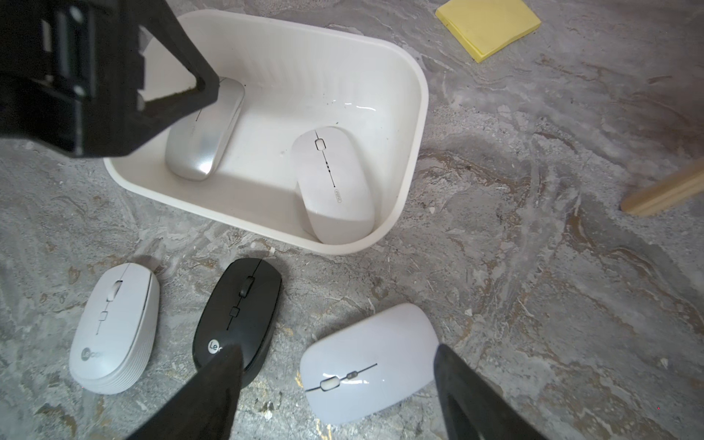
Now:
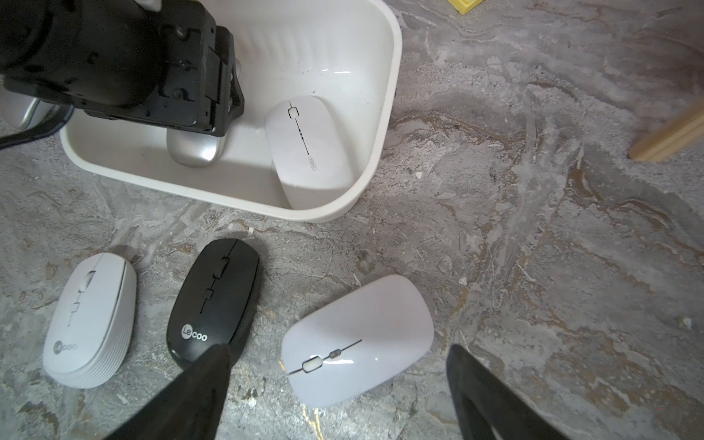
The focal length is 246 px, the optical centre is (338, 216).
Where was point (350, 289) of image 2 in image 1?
[365, 313]
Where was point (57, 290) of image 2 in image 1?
[79, 295]
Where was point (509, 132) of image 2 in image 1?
[515, 177]
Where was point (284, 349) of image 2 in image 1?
[303, 368]
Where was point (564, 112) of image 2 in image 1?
[565, 162]
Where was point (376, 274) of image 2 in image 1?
[389, 301]
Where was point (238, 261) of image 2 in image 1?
[263, 281]
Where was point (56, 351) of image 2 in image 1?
[84, 358]
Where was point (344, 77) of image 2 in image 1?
[366, 112]
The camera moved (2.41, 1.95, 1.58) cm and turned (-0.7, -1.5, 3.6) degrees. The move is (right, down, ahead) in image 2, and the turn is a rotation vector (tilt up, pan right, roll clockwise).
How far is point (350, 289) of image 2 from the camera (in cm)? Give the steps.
Match in image 1: (365, 313)
Lens distortion: small
Without the rotation = (365, 313) rotated by (0.7, 1.5, -3.6) degrees = (377, 308)
Disparity in x = 377 - 350 = 27 px
Pixels from centre = 377 - 338 = 39 px
Depth = (focal length * move right - pixels from centre * move ahead) / disparity = (246 * 2.41 - 39 * 1.58) / 27 = (592.86 - 61.62) / 27 = 531.24 / 27 = 19.7 cm
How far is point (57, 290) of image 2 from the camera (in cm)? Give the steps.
Match in image 1: (79, 295)
Lens distortion: small
Without the rotation = (79, 295) rotated by (0.7, 1.5, -3.6) degrees = (98, 305)
Disparity in x = 98 - 57 = 41 px
Pixels from centre = 98 - 338 = -240 px
Depth = (focal length * move right - pixels from centre * move ahead) / disparity = (246 * 2.41 - (-240) * 1.58) / 41 = (592.86 - (-379.2)) / 41 = 972.06 / 41 = 23.7 cm
